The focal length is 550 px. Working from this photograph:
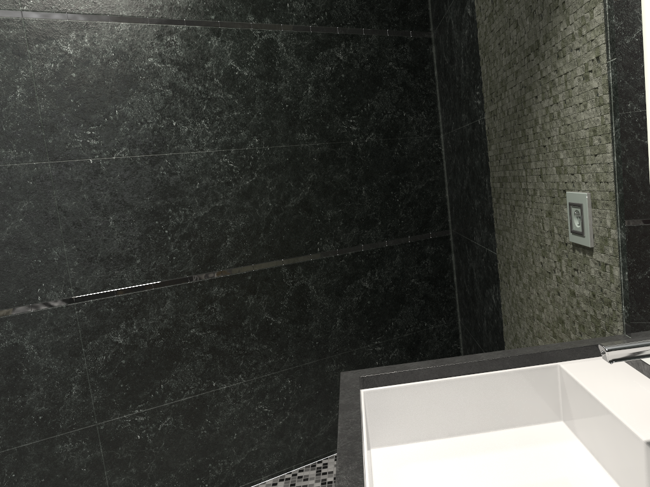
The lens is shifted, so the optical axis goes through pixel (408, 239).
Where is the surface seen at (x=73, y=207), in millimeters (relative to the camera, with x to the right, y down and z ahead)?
(-1354, -131, 2247)

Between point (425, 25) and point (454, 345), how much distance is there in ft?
6.10

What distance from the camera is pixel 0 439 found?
2.16m

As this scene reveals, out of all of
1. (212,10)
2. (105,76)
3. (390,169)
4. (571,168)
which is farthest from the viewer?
(390,169)

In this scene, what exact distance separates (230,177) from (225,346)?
793 mm

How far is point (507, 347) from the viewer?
2252 mm

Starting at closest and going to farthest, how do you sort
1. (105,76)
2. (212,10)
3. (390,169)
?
1. (105,76)
2. (212,10)
3. (390,169)

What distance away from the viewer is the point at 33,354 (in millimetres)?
2198

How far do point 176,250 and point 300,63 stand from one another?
1.07 metres

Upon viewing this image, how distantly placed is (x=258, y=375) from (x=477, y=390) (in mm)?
1818

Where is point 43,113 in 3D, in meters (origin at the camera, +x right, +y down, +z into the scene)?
(-1.43, -0.50, 2.18)

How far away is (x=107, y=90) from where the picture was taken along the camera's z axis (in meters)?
2.29

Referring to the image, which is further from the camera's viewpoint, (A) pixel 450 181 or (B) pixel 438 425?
(A) pixel 450 181

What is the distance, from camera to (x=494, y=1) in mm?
1883

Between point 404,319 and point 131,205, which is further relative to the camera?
point 404,319

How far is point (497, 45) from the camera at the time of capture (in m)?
1.90

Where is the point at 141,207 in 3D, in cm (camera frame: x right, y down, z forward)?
(-114, -14, 238)

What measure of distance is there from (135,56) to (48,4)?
34cm

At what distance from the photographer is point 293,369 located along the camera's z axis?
2.79 m

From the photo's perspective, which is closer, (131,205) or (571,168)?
(571,168)

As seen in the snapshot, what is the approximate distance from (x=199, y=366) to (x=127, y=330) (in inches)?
14.0

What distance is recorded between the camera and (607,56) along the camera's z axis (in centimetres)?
114

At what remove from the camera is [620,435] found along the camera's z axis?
892mm
